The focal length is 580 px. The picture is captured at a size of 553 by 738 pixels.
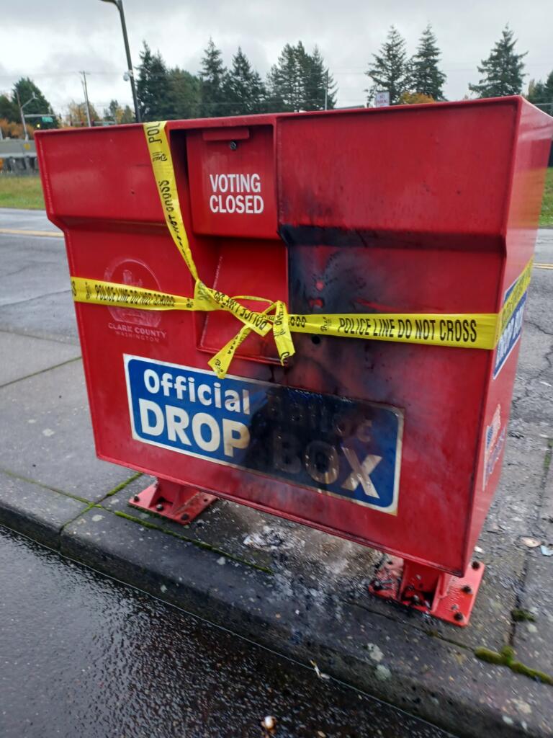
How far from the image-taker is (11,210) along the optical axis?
20.7 metres

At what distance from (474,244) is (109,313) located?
1.41 metres

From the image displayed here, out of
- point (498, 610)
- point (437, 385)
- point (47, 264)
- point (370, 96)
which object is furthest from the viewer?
point (370, 96)

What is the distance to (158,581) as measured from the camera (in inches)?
89.0

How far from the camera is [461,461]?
1.66 metres

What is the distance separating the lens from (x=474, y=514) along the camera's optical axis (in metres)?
1.74

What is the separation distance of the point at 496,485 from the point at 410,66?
237 feet

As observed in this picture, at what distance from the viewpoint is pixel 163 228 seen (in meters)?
1.95

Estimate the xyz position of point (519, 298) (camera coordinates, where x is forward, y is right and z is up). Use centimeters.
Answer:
(191, 81, 24)

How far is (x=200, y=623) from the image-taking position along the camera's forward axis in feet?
7.11

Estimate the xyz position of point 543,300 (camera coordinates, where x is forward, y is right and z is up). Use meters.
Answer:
(6.01, 2.79, 0.71)

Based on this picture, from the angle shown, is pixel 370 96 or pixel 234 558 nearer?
pixel 234 558

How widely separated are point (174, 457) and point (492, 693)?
4.45 feet

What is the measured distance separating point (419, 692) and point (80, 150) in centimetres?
209

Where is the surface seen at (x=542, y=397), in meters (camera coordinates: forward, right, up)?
(3.67, 1.70, -0.18)

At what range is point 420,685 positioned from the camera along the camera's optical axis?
5.80 ft

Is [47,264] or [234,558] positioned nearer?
[234,558]

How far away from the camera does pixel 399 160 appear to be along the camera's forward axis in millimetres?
1437

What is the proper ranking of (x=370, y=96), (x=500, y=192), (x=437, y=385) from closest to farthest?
(x=500, y=192) → (x=437, y=385) → (x=370, y=96)

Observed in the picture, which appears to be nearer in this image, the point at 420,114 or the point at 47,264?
the point at 420,114

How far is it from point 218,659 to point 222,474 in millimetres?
637

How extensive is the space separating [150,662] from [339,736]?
69 centimetres

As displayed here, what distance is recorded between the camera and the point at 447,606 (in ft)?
6.54
